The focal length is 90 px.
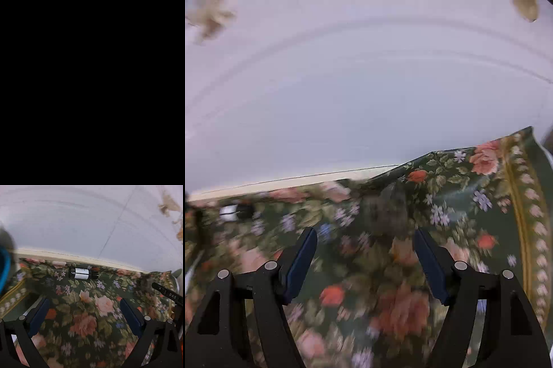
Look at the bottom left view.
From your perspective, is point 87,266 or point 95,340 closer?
point 95,340

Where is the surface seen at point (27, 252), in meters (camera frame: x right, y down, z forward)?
(-0.148, -0.056, 0.169)

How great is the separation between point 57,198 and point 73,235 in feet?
0.255

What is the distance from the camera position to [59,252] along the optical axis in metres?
0.198

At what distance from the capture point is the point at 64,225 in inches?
5.29

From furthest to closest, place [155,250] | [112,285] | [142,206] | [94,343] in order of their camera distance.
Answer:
[112,285]
[155,250]
[94,343]
[142,206]

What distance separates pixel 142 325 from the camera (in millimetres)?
62

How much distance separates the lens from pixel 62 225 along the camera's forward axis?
5.29 inches

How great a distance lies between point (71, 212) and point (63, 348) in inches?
9.70

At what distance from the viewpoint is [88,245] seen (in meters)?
0.188

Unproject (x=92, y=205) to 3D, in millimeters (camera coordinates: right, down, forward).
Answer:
(5, -108, 110)

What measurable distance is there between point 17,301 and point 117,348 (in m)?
0.247

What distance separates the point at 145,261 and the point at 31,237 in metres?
0.304

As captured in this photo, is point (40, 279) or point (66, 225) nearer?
point (66, 225)

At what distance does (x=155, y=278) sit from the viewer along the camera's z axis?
0.996ft

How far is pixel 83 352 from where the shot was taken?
142mm

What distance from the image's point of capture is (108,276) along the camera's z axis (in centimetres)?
28.7

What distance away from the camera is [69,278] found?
0.773 ft

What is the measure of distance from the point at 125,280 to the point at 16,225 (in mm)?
346

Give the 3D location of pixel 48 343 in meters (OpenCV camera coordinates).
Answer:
(-0.081, 0.133, 0.128)

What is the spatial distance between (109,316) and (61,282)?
148mm

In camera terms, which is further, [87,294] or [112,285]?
[112,285]

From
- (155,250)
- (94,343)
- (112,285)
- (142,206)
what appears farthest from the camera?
(112,285)
